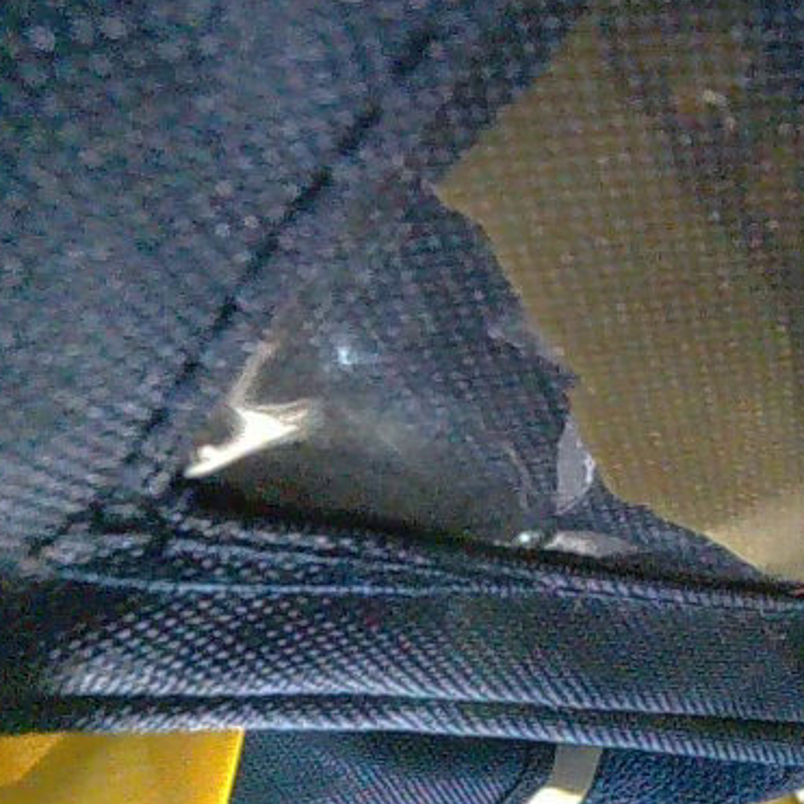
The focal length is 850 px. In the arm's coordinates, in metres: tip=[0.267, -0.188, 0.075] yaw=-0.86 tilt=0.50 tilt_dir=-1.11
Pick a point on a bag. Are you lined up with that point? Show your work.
Bag: at (425, 282)
Where the gripper would land: (528, 648)
Error right in the image ≈ -0.007 m
Error up in the image ≈ 0.047 m
Image right, in the arm's axes = (cos(yaw), sin(yaw)) = (cos(-0.86), sin(-0.86)) = (0.652, -0.758)
Image up, in the arm's axes = (-sin(yaw), cos(yaw)) = (0.758, 0.652)
Move = error right * image right + error up * image up = -0.007 * (0.652, -0.758) + 0.047 * (0.758, 0.652) = (0.031, 0.036) m
Target = tip + move = (0.267, -0.188) + (0.031, 0.036) = (0.298, -0.152) m
Distance to move = sqrt(0.031^2 + 0.036^2) = 0.048 m
Lined up (within 0.02 m)? 0.048 >= 0.02, so no
